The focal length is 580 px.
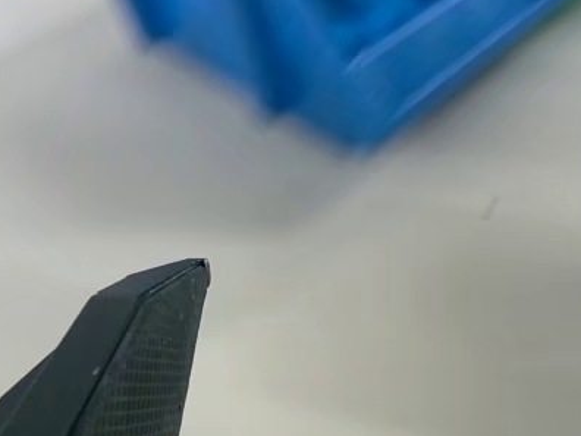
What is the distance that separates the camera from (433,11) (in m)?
0.201

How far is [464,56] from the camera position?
20.6cm

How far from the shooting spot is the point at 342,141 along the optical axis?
0.684ft

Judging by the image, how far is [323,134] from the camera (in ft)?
0.715

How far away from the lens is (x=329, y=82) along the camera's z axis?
19.3 cm

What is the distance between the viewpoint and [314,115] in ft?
0.702

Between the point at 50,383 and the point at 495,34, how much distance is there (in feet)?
0.656

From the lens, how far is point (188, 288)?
0.096 m

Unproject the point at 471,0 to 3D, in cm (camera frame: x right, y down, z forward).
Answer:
(6.6, -8.0, 20.9)

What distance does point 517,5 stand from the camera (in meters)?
0.219

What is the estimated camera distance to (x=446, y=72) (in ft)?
0.664

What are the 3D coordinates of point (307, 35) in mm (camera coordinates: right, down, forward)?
(6, -57, 185)

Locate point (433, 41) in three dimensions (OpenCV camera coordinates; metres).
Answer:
(0.050, -0.062, 0.200)
